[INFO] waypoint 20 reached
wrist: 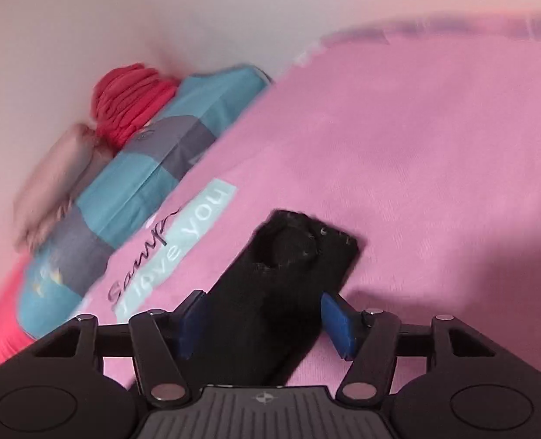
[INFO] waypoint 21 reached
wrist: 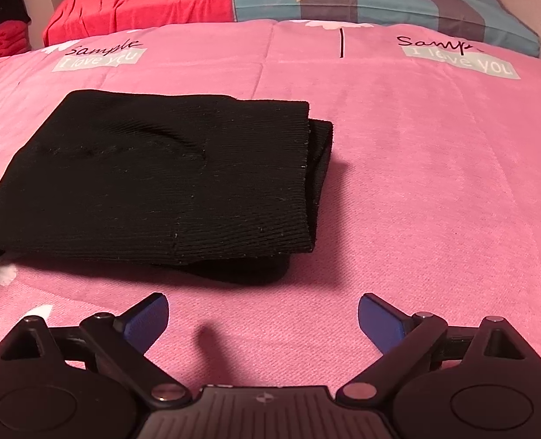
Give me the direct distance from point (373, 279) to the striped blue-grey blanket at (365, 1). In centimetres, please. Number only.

90.2

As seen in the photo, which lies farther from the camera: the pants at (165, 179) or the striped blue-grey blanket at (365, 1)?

striped blue-grey blanket

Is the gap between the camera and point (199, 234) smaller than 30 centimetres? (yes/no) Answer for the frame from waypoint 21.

yes

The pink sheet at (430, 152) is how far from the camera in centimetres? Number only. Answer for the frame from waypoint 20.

22.4

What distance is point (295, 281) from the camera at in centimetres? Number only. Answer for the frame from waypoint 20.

18.4

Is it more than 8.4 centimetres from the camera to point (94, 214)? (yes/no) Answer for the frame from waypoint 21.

yes

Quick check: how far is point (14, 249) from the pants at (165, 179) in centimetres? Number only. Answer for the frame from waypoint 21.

12.6

